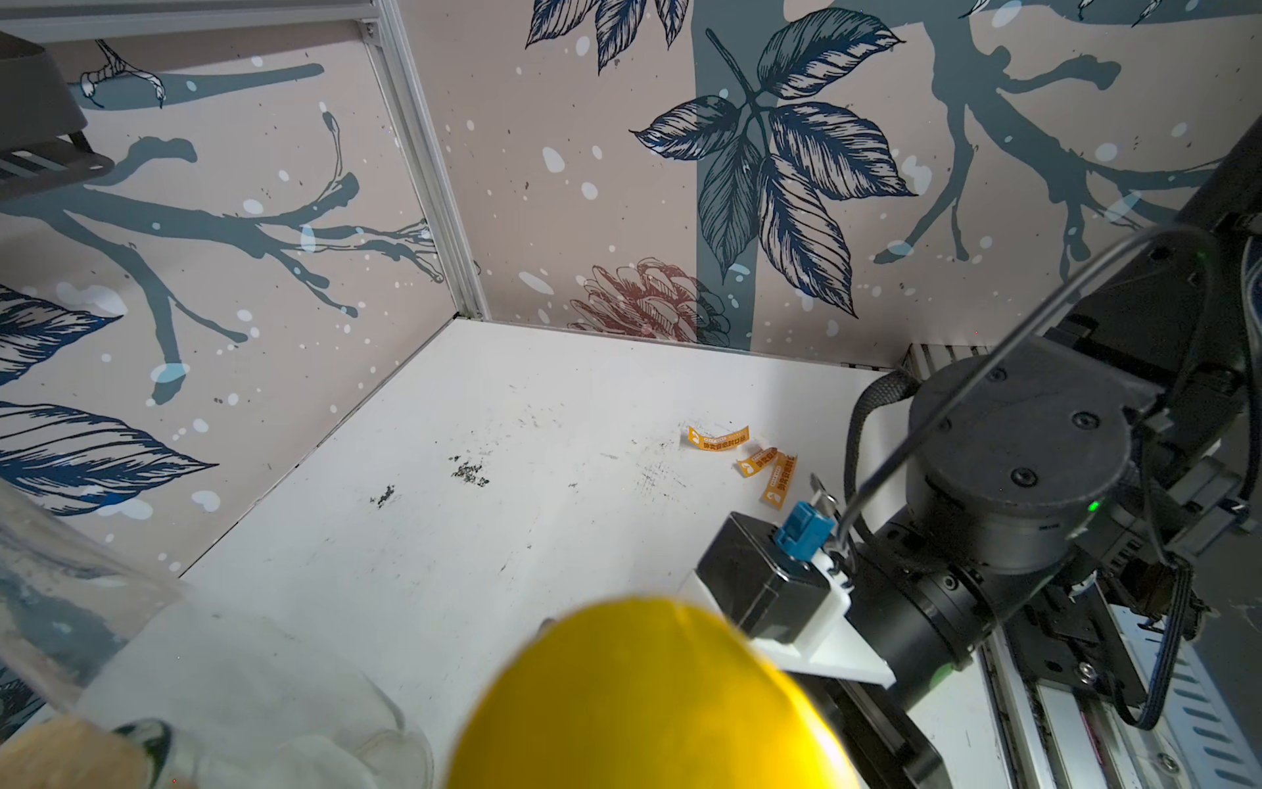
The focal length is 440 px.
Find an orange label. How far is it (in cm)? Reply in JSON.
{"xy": [786, 464], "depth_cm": 47.8}
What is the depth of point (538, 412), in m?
0.581
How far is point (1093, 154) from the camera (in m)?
0.444
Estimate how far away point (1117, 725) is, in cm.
29.7
